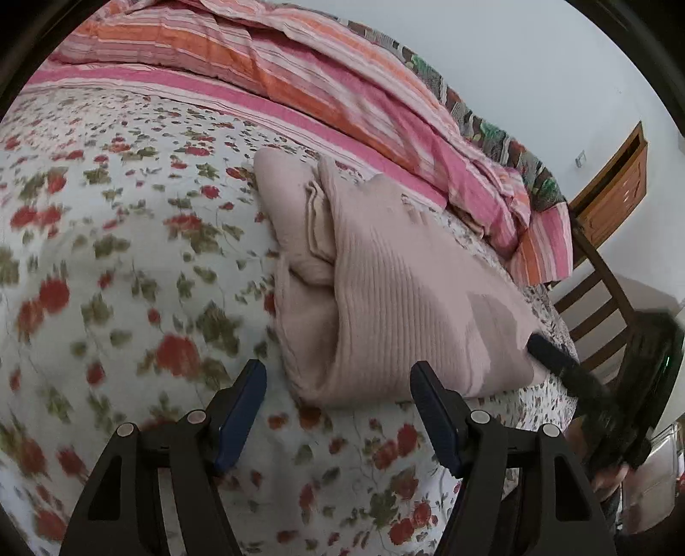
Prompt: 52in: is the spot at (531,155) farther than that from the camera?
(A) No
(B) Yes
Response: A

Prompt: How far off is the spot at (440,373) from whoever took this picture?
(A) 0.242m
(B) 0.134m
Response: B

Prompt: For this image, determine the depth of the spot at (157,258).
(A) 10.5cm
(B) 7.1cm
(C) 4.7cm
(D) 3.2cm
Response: A

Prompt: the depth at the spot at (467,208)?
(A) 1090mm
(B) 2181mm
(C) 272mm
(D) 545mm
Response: D

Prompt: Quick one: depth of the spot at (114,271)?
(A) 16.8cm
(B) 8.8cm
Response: B

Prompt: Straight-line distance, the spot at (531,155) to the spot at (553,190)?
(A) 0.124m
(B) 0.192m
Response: A

